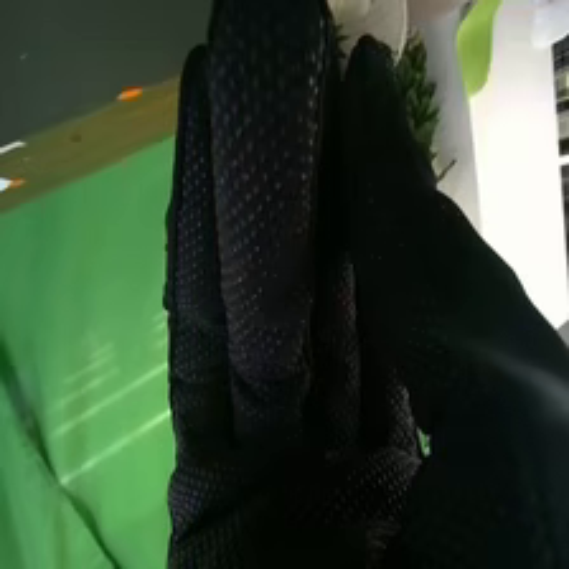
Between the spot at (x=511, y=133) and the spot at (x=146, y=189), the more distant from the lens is the spot at (x=511, y=133).
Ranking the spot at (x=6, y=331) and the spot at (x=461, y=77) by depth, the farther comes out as the spot at (x=461, y=77).
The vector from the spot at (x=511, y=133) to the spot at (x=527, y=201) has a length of 0.41 metres.
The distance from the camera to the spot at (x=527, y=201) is 2.57 metres.
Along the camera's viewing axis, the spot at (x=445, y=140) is 2.76 metres out.
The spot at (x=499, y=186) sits 2.51 metres from the camera.
